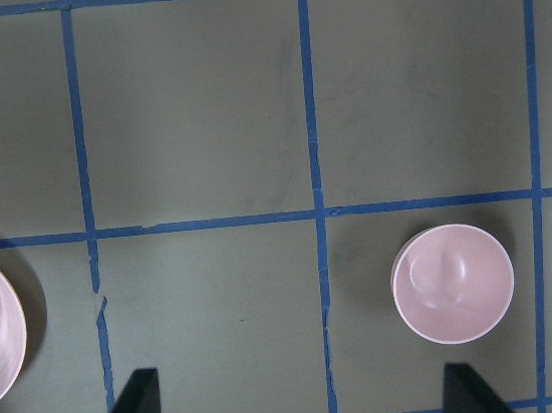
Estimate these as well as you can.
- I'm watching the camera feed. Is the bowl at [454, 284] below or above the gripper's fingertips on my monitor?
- The bowl at [454, 284] appears above the gripper's fingertips in the picture.
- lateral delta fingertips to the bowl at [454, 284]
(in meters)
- Approximately 0.192 meters right.
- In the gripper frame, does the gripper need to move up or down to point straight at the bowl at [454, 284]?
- Go down.
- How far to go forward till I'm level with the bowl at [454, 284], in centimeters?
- About 34.5 centimeters.
